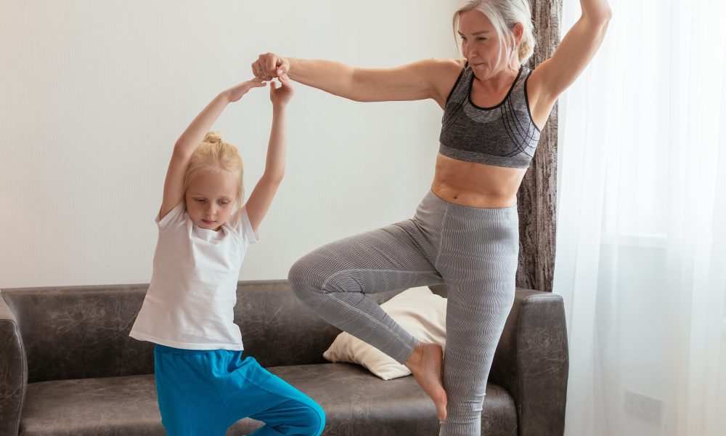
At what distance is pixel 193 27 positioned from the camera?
313cm

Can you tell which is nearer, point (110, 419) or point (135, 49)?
point (110, 419)

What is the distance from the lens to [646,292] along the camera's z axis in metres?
2.61

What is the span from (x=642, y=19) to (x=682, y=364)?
1.28 meters

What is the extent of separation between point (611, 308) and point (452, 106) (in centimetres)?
134

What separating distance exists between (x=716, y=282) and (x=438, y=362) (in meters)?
1.06

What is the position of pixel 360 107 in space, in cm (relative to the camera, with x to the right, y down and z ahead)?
(-1, -55, 349)

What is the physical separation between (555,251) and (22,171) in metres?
2.27

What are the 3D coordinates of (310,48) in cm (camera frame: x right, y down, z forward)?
(-25, -81, 336)

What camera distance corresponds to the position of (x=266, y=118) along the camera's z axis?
326 cm

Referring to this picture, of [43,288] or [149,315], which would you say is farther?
[43,288]

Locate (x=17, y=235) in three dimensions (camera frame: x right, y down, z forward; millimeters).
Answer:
(-1417, 73, 2875)

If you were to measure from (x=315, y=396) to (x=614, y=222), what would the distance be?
1348 millimetres

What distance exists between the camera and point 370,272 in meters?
1.78

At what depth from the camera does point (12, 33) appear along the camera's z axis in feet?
9.33

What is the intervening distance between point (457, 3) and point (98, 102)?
1913mm

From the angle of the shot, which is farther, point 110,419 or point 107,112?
point 107,112

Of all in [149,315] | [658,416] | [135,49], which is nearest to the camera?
[149,315]

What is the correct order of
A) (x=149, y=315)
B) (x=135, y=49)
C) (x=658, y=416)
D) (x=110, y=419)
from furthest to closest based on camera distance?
(x=135, y=49) > (x=658, y=416) > (x=110, y=419) > (x=149, y=315)

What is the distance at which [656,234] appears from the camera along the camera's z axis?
103 inches

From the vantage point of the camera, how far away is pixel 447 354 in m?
1.86

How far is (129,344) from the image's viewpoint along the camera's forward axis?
8.93 feet

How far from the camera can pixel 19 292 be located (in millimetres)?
2607
